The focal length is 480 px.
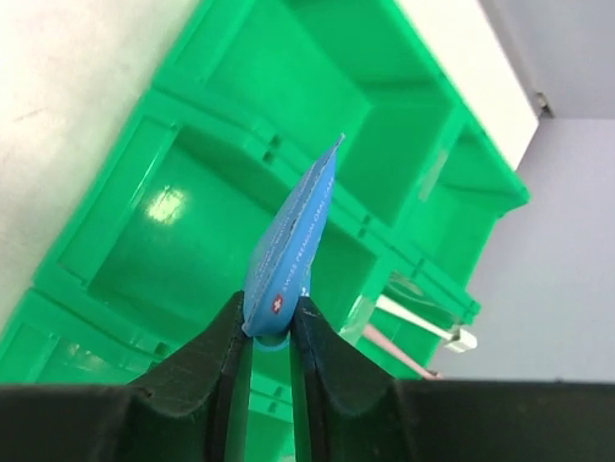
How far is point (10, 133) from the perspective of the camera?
23.9cm

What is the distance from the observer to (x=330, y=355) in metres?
0.092

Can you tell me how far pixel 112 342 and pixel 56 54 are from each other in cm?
15.3

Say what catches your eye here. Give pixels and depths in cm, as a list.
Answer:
- blue toothpaste tube (292, 237): 11.6 cm

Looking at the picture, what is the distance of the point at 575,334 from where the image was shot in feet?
1.585

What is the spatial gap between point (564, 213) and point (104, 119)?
19.37 inches

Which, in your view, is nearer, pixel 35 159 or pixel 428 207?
pixel 35 159

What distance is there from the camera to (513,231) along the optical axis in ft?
1.887

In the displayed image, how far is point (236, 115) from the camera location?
0.243 metres

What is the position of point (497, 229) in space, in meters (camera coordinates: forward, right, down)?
(0.587, 0.226, -0.002)

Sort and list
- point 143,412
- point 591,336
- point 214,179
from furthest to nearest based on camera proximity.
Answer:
point 591,336 > point 214,179 > point 143,412

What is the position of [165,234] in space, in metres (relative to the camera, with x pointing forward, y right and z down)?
(0.303, -0.091, 0.002)

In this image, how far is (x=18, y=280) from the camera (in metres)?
0.255

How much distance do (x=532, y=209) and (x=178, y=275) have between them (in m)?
0.436

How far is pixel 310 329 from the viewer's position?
10.8 cm

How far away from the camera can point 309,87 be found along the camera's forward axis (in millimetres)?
353

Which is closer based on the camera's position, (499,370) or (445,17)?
(445,17)

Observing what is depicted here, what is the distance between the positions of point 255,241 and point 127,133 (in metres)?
0.130
